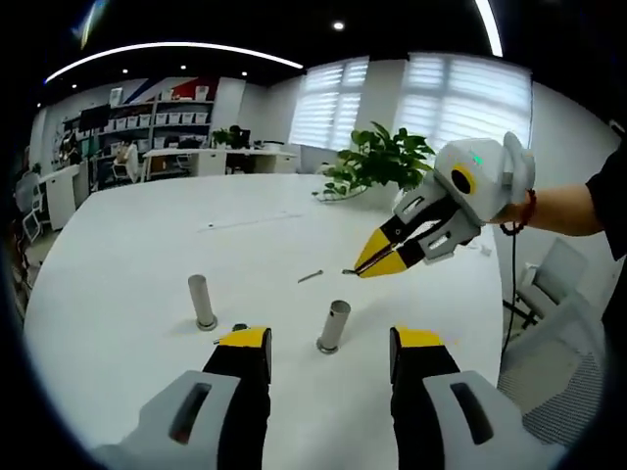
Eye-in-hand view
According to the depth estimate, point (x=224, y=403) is 42 millimetres from the camera.
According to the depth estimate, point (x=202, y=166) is 2284 millimetres from the camera.
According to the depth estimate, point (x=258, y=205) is 594 millimetres from the camera.
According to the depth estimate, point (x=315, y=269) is 352 millimetres from the camera.
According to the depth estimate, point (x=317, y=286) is 312 millimetres from the camera.
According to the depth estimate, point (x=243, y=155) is 3521 millimetres from the camera.
